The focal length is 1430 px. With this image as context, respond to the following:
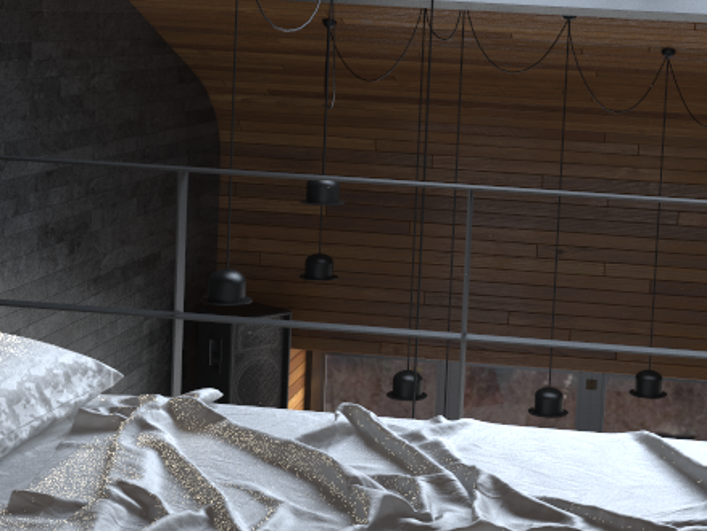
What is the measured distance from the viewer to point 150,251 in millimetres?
8360

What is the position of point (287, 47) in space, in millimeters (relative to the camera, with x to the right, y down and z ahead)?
(-374, -1234, 8117)

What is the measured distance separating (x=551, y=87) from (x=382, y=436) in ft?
19.0

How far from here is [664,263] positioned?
8874 millimetres

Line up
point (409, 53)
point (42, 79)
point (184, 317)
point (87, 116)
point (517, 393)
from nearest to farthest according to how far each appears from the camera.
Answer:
point (184, 317) → point (42, 79) → point (87, 116) → point (409, 53) → point (517, 393)

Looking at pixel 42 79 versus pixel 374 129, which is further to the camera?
pixel 374 129

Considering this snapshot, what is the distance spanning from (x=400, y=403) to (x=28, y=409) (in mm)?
7314

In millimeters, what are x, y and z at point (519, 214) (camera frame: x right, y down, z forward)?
(1050, -318, 9043)

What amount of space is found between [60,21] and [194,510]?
195 inches

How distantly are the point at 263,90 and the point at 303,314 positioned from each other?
1.52 meters

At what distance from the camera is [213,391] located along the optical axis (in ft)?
9.64

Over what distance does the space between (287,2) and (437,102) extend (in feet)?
5.15

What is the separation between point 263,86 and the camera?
29.0ft

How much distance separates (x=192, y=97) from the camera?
880cm

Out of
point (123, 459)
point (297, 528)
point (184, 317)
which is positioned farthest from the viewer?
point (184, 317)

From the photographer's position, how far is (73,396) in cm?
284

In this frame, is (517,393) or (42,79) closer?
(42,79)

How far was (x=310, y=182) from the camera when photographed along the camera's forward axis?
6674mm

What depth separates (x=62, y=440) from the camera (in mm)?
2726

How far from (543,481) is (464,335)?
2.03 metres

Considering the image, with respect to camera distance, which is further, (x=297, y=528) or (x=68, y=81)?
(x=68, y=81)

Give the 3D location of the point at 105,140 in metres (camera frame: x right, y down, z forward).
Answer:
(-1.27, -0.65, 7.58)

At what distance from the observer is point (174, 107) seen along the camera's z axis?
8.52m
